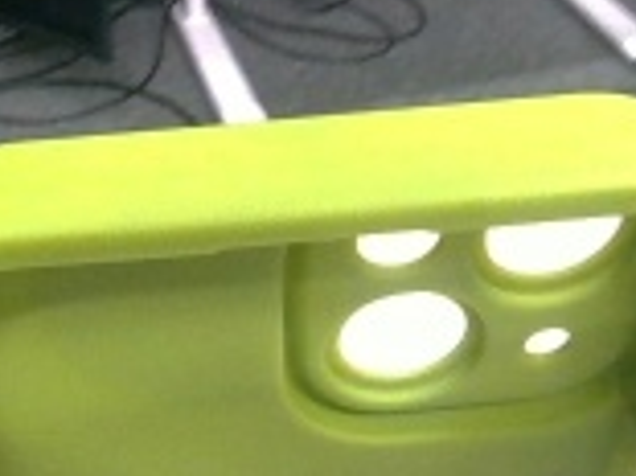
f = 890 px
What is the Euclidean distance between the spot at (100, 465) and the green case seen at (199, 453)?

~1.0 cm

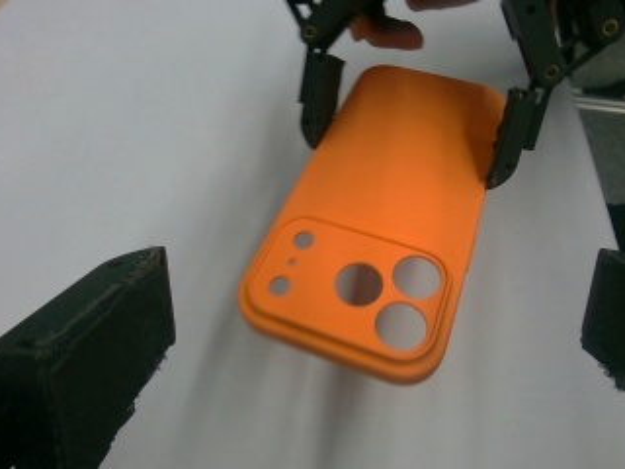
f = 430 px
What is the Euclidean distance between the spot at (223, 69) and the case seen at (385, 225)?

~23.9 cm

